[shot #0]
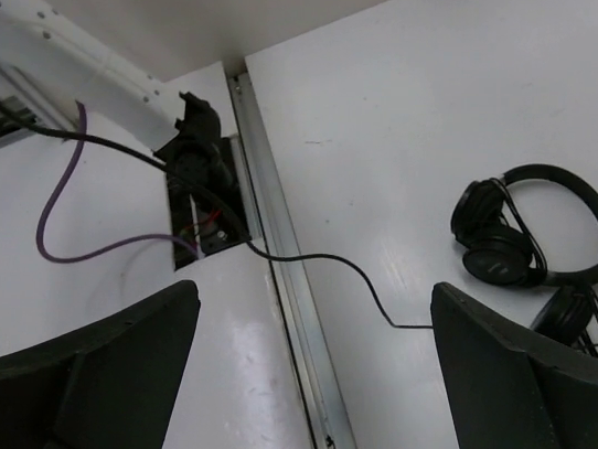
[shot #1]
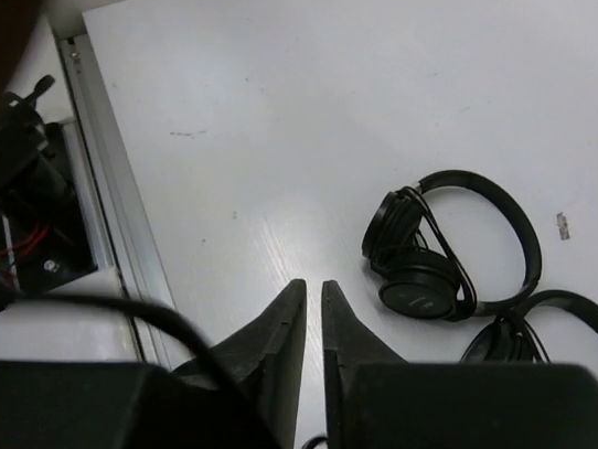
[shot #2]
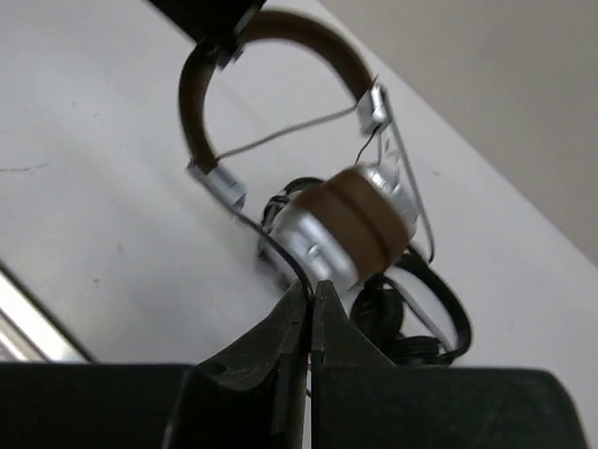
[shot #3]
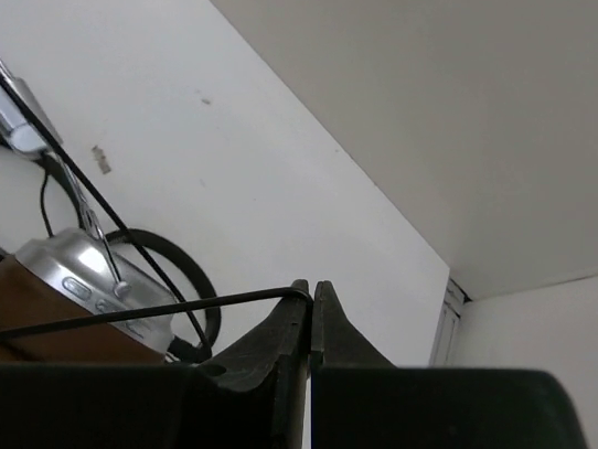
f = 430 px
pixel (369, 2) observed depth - 543 millimeters
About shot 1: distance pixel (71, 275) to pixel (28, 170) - 103 millimeters
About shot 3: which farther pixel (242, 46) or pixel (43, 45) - pixel (242, 46)
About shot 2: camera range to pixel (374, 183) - 276 millimeters
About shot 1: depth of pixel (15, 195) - 410 millimeters
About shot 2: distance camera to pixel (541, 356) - 595 millimeters
